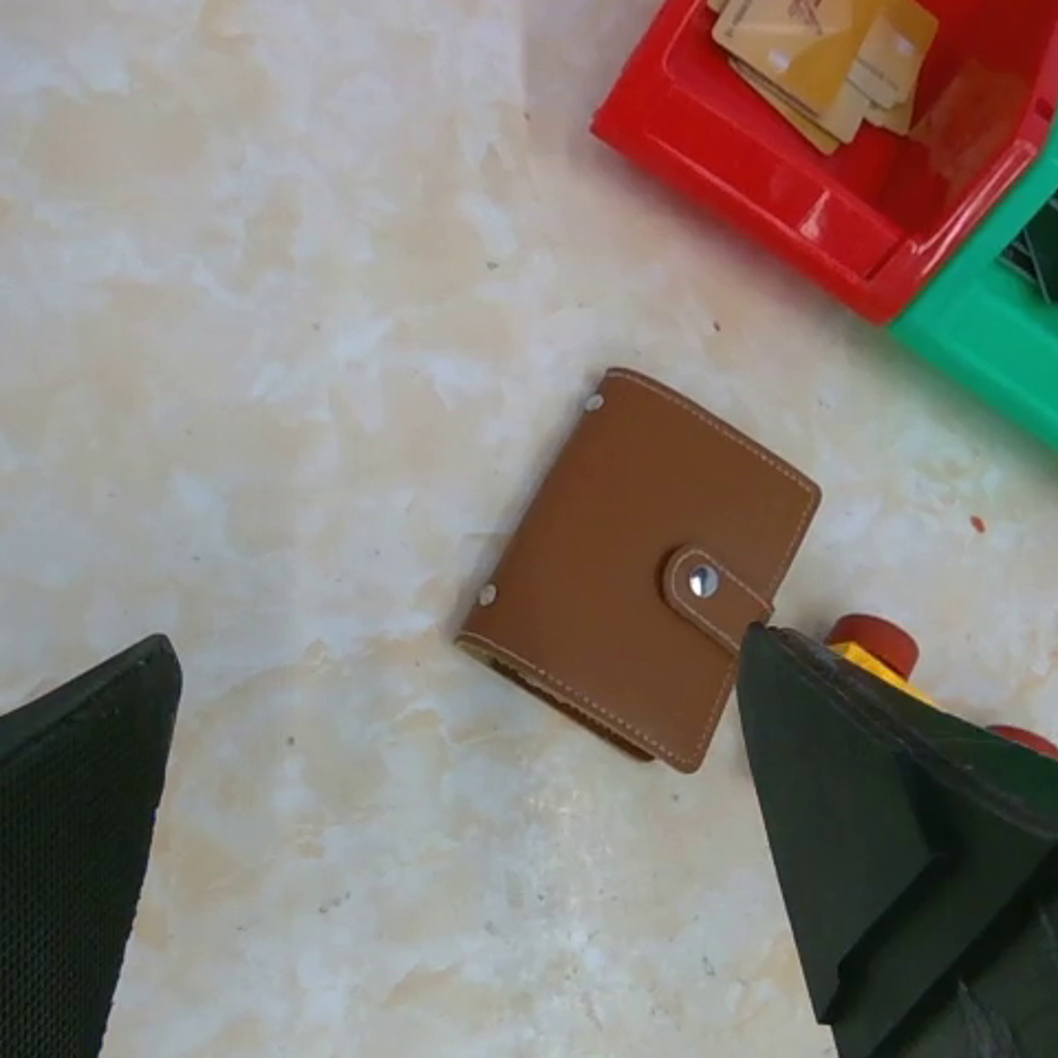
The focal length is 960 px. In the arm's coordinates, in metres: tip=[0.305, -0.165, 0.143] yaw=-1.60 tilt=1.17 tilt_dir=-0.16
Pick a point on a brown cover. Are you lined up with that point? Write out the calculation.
Brown cover: pixel (666, 501)
Where the gripper would land if lowered straight down: (338, 721)
Error right in the image ≈ 0.094 m
Error up in the image ≈ 0.067 m
Image right, in the arm's axes = (cos(yaw), sin(yaw)) = (cos(-1.60), sin(-1.60)) = (-0.029, -1.000)
Image up, in the arm's axes = (-sin(yaw), cos(yaw)) = (1.000, -0.029)
Move = error right * image right + error up * image up = 0.094 * (-0.029, -1.000) + 0.067 * (1.000, -0.029) = (0.064, -0.096) m
Target = tip + move = (0.305, -0.165) + (0.064, -0.096) = (0.369, -0.261) m
Distance to move = sqrt(0.064^2 + (-0.096)^2) = 0.115 m
Lined up (within 0.02 m)? 0.115 >= 0.02, so no
